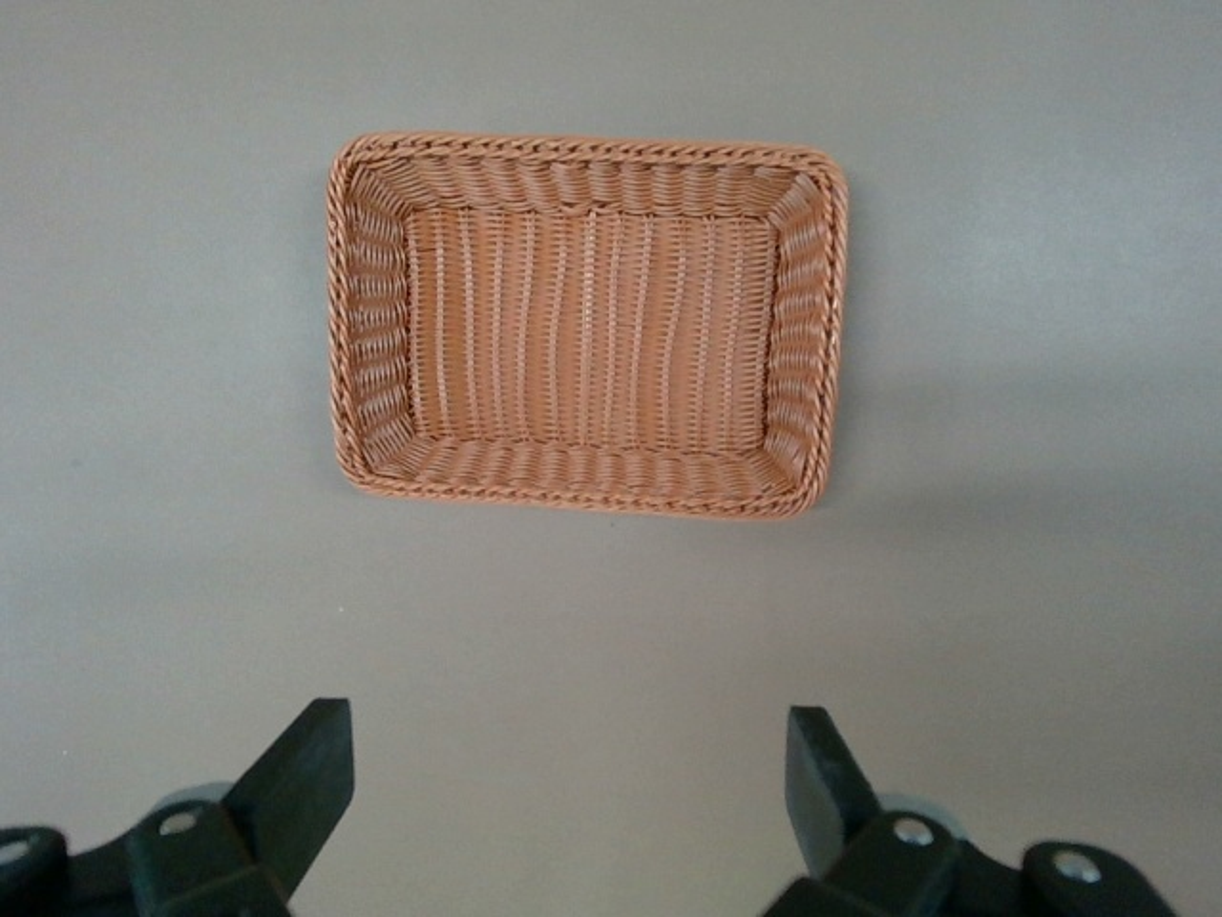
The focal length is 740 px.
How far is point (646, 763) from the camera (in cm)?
60.8
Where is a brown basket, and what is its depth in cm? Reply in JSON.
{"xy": [583, 323], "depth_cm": 55.1}
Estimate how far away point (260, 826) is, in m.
0.12
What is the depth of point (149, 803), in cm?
64.7
